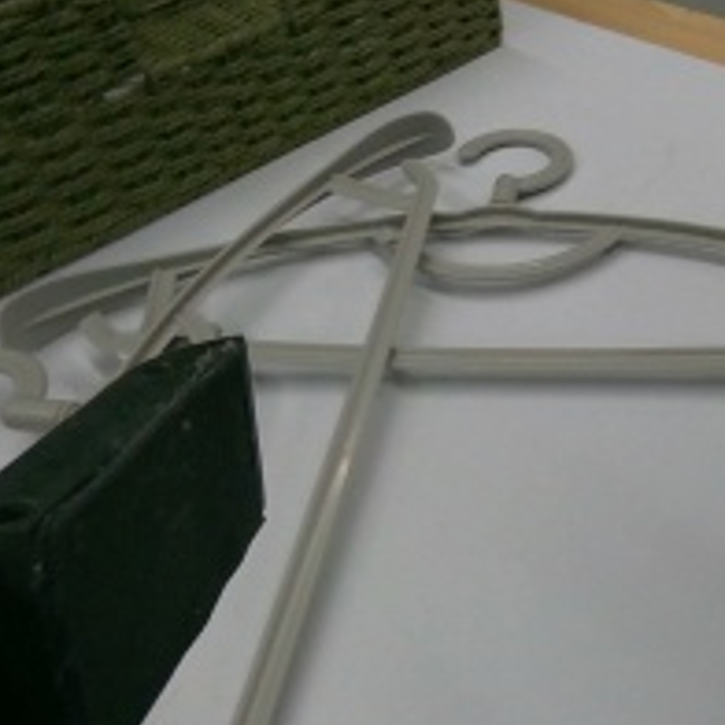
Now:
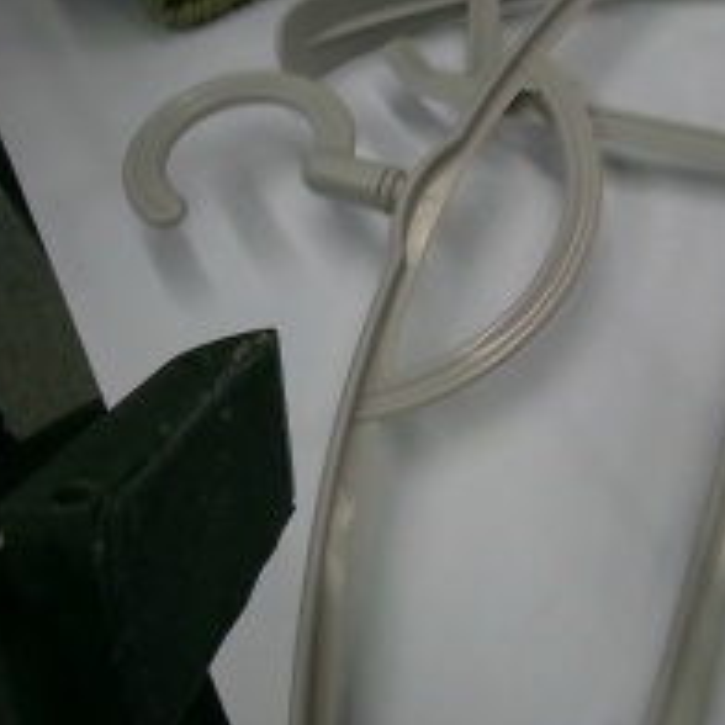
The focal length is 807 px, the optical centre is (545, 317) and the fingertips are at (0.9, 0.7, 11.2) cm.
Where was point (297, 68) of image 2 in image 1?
[15, 345]
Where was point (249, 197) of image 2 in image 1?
out of view
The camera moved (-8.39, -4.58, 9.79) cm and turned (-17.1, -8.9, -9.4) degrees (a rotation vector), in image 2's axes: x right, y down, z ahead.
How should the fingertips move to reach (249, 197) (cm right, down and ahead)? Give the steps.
In image 1: out of view, so can't triangulate
Depth ≈ 25.1 cm
Right of the camera = (x - centre x) × depth / focal length = (249 - 545) × 25.1 / 807 = -9.2 cm
Down from the camera = (y - centre y) × depth / focal length = (197 - 317) × 25.1 / 807 = -3.7 cm
Offset = (right, down, depth) - fingertips = (-9.2, -3.7, 25.1) - (0.9, 0.7, 11.2) = (-10.1, -4.4, 13.9) cm
If I closed now, would that point be between the fingertips? no
